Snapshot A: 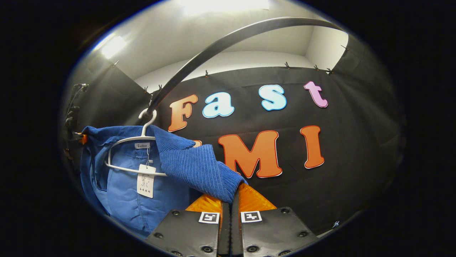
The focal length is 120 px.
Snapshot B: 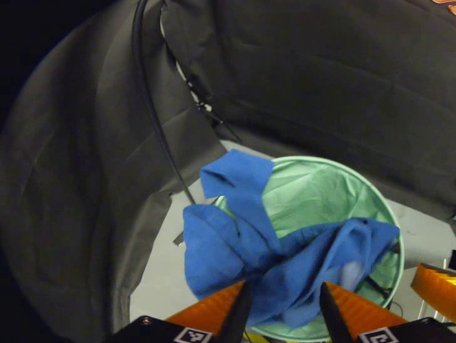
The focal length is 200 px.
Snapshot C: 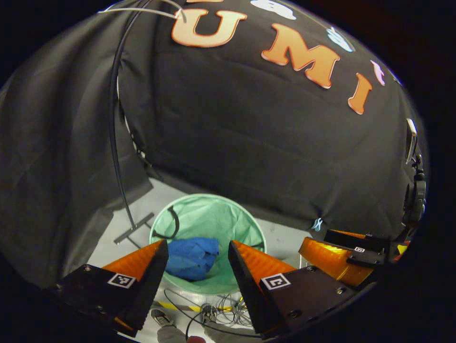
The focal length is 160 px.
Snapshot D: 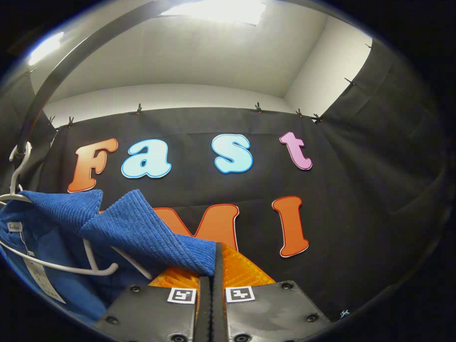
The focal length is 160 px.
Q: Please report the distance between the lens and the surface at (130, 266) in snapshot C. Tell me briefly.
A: Somewhere near 79 millimeters.
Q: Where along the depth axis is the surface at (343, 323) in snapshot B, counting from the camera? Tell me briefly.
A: It's 62 millimeters away.
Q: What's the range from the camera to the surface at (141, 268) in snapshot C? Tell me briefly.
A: Maybe 81 millimeters.
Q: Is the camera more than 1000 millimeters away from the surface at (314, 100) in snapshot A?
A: No.
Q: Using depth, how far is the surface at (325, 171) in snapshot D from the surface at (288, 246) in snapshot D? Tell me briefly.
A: Just about 586 millimeters.
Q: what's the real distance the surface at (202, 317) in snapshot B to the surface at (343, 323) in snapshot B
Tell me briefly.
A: It's about 80 millimeters.
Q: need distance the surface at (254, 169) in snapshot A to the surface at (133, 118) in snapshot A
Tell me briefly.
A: Estimated: 1098 millimeters.
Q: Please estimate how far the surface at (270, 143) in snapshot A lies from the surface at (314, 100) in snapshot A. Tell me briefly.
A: Close to 558 millimeters.
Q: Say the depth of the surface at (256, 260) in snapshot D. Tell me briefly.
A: Maybe 480 millimeters.
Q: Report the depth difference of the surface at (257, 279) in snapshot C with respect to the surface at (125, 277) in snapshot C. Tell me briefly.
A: The surface at (257, 279) in snapshot C is farther by 23 millimeters.
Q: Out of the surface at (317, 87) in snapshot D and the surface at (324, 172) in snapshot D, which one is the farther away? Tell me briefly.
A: I think the surface at (317, 87) in snapshot D.
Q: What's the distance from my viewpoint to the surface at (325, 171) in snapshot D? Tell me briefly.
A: The depth is 848 millimeters.
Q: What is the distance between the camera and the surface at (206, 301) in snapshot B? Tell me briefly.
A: The surface at (206, 301) in snapshot B sits about 108 millimeters away.
